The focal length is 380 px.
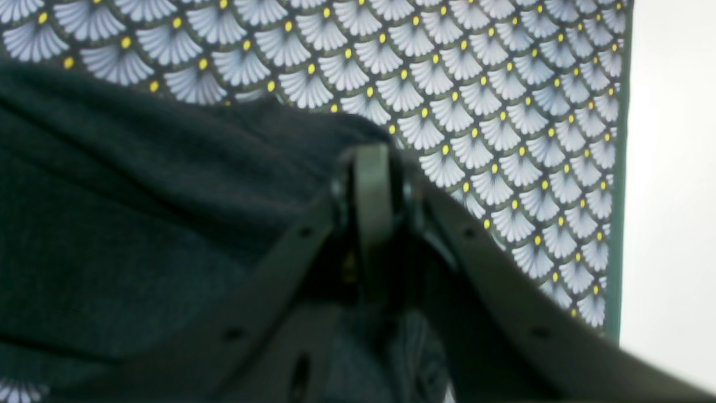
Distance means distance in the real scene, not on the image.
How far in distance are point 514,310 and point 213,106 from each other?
20.3cm

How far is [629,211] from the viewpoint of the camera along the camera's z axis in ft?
0.92

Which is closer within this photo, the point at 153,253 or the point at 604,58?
the point at 153,253

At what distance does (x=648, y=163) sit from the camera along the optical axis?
0.963ft

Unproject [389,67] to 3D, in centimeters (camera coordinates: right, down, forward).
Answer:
(2.1, -8.7, 24.8)

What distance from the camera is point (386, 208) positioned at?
10.0 cm

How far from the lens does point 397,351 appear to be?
0.714 feet

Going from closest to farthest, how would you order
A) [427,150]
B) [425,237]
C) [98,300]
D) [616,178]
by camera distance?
1. [425,237]
2. [98,300]
3. [427,150]
4. [616,178]

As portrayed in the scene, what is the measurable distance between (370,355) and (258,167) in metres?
0.12

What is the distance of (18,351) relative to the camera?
183 millimetres

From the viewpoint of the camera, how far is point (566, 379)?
4.7 centimetres

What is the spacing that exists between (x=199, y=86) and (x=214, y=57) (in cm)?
1.9

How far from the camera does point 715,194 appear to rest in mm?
310

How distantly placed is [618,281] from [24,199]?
366mm

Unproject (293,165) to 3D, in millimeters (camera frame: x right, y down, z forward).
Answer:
(-35, -19, 210)

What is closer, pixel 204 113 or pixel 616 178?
pixel 204 113

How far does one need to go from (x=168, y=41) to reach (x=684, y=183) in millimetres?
398

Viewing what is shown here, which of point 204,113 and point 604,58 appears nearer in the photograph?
point 204,113

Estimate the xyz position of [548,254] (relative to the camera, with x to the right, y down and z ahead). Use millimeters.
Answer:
(134, 37, 256)

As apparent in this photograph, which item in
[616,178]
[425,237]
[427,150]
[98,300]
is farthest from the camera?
[616,178]

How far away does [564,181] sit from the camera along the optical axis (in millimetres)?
267

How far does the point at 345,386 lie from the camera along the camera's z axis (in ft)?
0.70

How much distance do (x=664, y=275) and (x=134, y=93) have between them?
15.16 inches
